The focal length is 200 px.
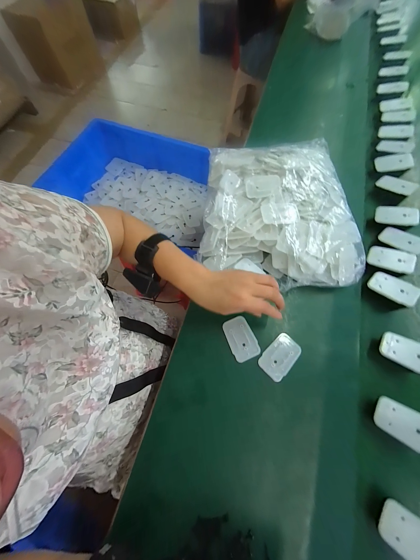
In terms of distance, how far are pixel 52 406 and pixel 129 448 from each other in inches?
9.21

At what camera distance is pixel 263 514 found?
260 millimetres

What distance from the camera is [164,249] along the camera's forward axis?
0.319m

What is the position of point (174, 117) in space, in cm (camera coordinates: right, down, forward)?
(-28.5, -132.1, 161.5)

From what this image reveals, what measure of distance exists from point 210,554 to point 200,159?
86.0cm

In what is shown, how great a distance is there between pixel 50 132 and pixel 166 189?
128.8cm

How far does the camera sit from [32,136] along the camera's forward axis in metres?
1.282

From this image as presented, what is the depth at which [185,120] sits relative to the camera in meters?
1.629

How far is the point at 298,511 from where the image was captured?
0.866 ft

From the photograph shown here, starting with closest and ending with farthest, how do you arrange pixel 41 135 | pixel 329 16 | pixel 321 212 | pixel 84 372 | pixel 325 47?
pixel 84 372
pixel 321 212
pixel 329 16
pixel 325 47
pixel 41 135

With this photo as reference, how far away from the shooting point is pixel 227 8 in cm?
136.1

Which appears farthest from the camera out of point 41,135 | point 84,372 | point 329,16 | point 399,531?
point 41,135

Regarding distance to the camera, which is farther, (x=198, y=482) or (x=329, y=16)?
(x=329, y=16)

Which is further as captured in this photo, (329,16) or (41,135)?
(41,135)

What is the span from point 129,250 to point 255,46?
4.078ft

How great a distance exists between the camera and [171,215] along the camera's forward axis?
632mm

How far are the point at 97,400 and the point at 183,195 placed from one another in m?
0.627

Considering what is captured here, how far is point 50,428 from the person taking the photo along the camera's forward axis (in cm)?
19.8

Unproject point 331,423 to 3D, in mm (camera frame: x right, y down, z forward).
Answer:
(187, 222, 307)

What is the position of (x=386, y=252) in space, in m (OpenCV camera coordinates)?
(0.323, -0.050, 0.364)

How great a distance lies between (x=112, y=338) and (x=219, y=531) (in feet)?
0.933

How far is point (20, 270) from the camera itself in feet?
0.471

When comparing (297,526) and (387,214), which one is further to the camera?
(387,214)
